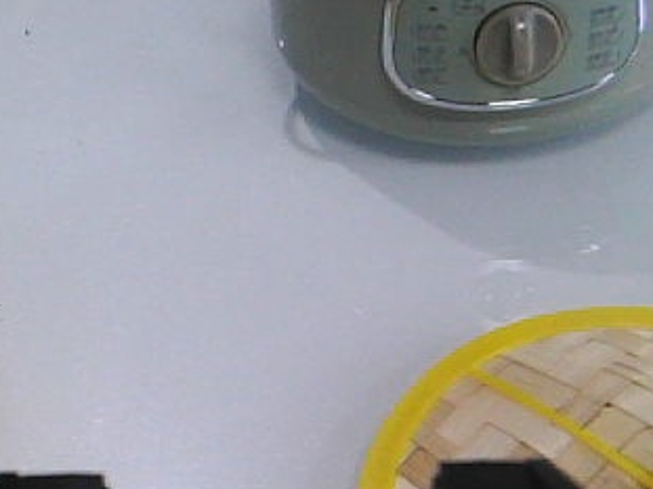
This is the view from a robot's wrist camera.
Q: distance between the surface at (x=259, y=22) and the surface at (x=219, y=49)? Give it in m. No need to be exact. Answer: They're about 0.04 meters apart.
What distance separates the surface at (x=7, y=305) from the camera? Give it in m. No need to be exact. Answer: It's about 0.52 meters away.
Taking depth into account, what's the distance between the surface at (x=232, y=53) and the surface at (x=557, y=309)? Give it in m. No need to be exact. Answer: That's roughly 0.29 meters.
Where along the depth axis is the surface at (x=219, y=49), counting from the camera? Give it in m. No need to be exact. Answer: Maybe 0.67 meters.
Is the surface at (x=259, y=22) nearer the camera than the surface at (x=557, y=309), or is it the reverse? Answer: The nearer one is the surface at (x=557, y=309).
Estimate the extra distance from the camera to the surface at (x=232, y=53) compared with the surface at (x=160, y=311). Give it in m. No need to be exact. Answer: Just about 0.16 meters.
